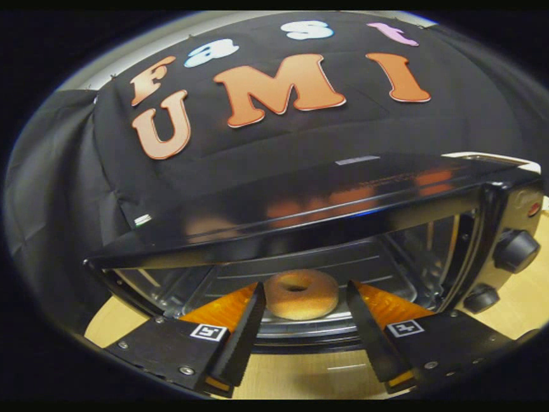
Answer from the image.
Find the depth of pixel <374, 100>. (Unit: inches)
19.9 inches, roughly.

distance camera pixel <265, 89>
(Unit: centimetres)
Roughly 54.8 centimetres.

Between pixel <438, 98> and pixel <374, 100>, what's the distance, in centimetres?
Around 26.5 centimetres.

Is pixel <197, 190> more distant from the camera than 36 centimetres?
Yes.

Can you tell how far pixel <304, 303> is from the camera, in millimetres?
It's about 158 millimetres away.

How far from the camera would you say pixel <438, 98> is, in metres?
I'd say 0.450 metres.

